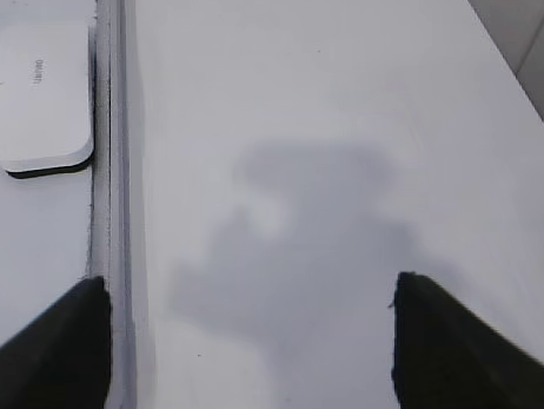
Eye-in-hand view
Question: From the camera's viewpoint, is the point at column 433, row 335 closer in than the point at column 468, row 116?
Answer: Yes.

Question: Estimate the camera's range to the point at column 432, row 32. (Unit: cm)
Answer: Around 47.8 centimetres.

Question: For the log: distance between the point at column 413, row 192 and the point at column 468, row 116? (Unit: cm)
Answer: Around 8.5 centimetres, point to point.

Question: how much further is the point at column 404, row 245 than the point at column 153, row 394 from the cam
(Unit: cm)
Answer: Just about 5.6 centimetres.

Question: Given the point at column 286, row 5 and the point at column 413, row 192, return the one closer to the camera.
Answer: The point at column 413, row 192.

